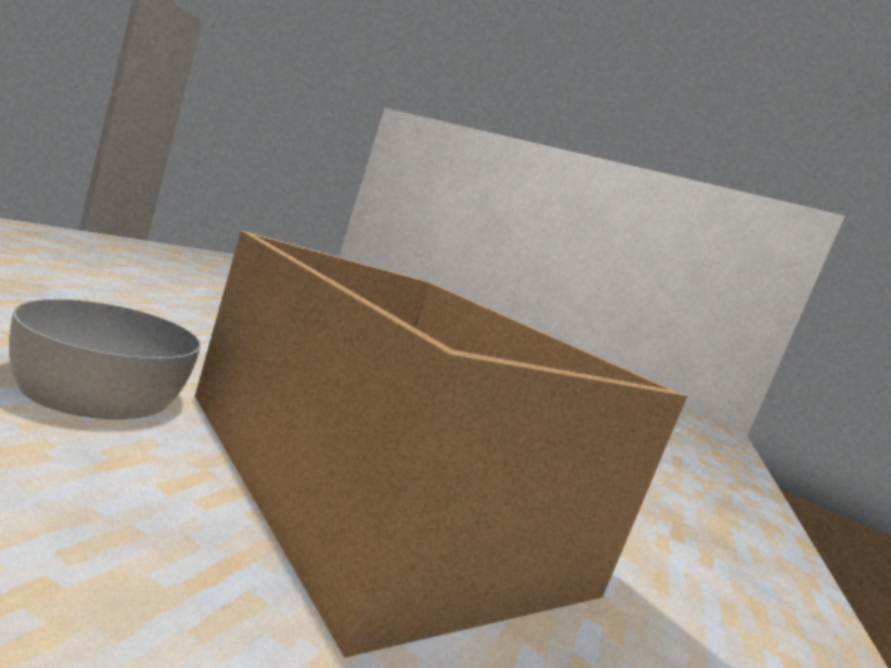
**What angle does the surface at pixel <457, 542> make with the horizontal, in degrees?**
90 degrees.

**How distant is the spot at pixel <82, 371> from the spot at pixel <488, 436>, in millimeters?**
237 mm.

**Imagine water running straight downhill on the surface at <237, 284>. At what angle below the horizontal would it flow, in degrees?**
90 degrees.

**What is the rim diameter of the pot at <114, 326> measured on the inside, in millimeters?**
107 mm.

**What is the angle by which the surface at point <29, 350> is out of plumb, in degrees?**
4 degrees.

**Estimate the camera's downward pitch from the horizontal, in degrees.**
9 degrees.

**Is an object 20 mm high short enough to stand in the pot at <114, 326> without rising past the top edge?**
Yep.

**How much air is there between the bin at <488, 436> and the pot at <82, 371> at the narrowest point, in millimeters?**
9 mm.

